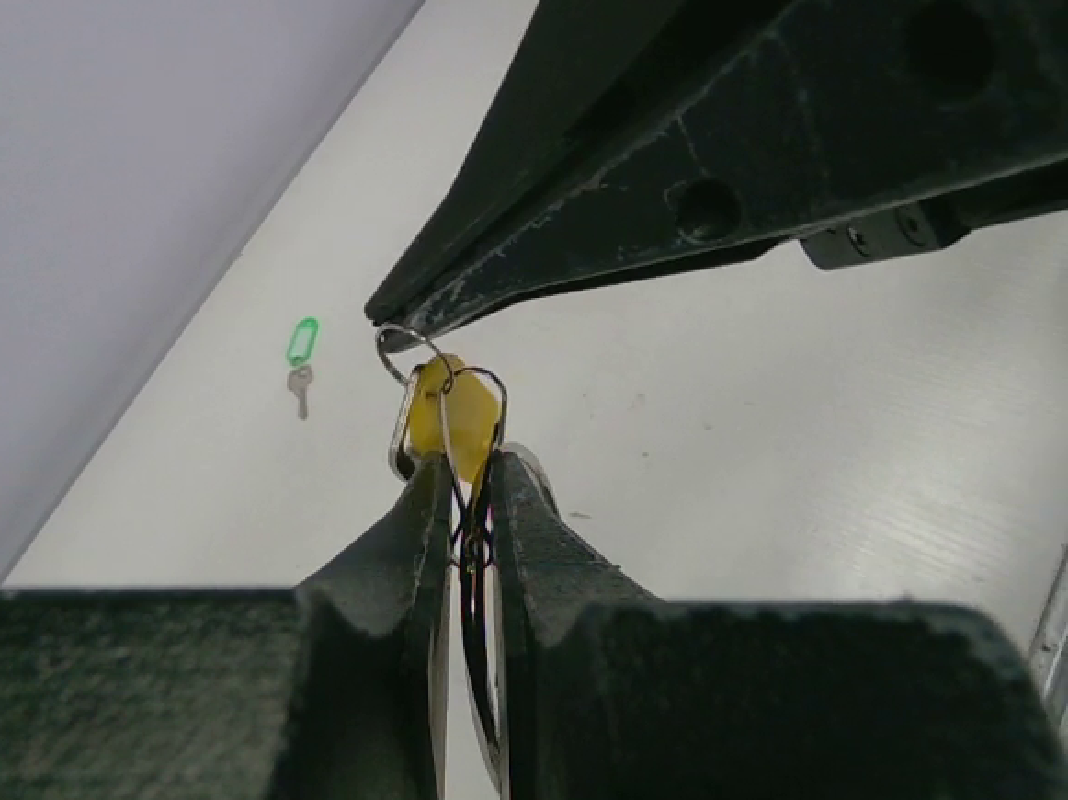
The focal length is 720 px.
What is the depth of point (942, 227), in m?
0.10
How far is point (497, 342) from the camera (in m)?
0.55
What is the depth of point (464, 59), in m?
0.74
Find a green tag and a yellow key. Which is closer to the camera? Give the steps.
Green tag: at (306, 330), depth ≈ 64.7 cm
Yellow key: at (473, 407), depth ≈ 14.6 cm
Compare the depths: 14.6 < 64.7
Closer to the camera: yellow key
